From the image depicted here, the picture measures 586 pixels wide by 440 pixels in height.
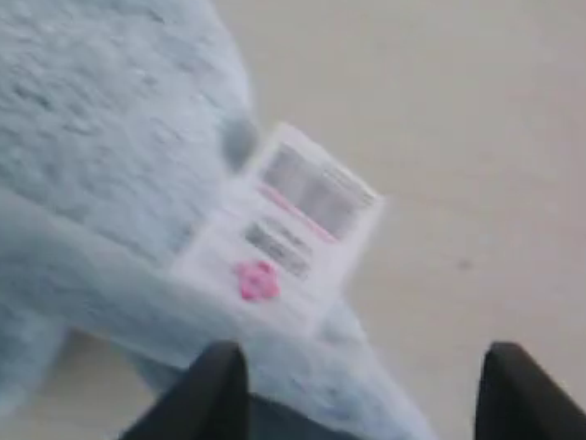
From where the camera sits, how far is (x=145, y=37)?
17.6cm

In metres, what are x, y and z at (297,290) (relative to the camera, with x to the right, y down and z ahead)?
(0.001, 0.015, 0.168)

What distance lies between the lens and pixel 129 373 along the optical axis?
0.640ft

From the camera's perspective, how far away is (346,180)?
19.6cm

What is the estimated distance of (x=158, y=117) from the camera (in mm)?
168

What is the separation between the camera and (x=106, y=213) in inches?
6.15

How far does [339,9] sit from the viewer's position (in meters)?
0.199

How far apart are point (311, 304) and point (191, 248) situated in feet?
0.089

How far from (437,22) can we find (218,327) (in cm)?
9.5

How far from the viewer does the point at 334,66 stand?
0.198 meters

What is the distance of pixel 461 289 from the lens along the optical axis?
194 millimetres

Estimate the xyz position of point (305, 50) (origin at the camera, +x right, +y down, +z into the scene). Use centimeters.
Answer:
(0.3, -4.2, 19.8)

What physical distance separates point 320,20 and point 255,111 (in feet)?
0.091

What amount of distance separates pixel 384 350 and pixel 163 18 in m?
0.091

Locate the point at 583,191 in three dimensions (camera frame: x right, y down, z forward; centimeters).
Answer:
(7.2, -0.7, 19.5)

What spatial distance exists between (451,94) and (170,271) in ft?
0.277

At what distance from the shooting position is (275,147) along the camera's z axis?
0.642 ft

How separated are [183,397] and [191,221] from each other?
0.068 metres
